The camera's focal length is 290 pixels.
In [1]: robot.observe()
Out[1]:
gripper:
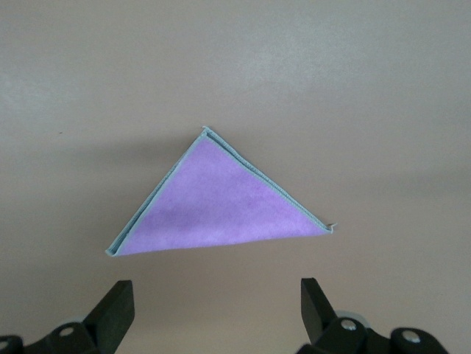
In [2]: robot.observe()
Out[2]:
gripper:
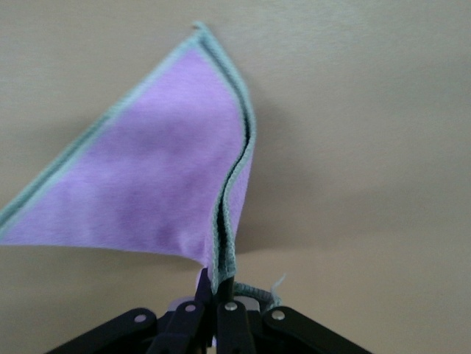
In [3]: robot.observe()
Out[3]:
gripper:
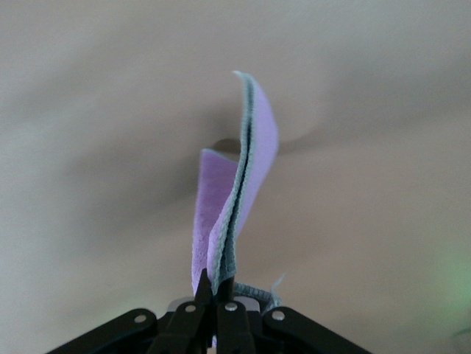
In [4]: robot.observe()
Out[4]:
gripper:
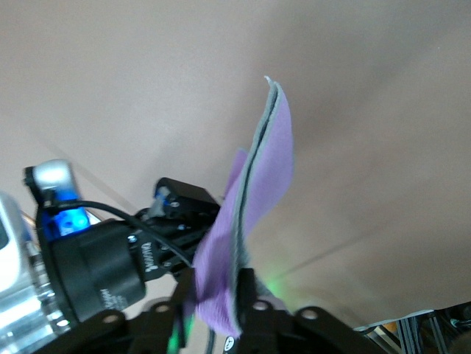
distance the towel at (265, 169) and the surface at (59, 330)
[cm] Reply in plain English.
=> About 18.5 cm apart.
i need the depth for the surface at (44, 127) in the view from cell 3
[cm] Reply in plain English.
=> Close to 41.4 cm.
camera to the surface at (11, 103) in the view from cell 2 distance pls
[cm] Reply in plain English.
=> That's 19.7 cm.
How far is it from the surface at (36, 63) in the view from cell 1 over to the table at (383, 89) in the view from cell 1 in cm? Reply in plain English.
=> Straight line: 44.1 cm.
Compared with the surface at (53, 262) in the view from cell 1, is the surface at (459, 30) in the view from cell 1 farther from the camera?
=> No.
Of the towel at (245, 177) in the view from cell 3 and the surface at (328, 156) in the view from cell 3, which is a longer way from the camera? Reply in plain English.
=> The surface at (328, 156) in the view from cell 3, I'd say.
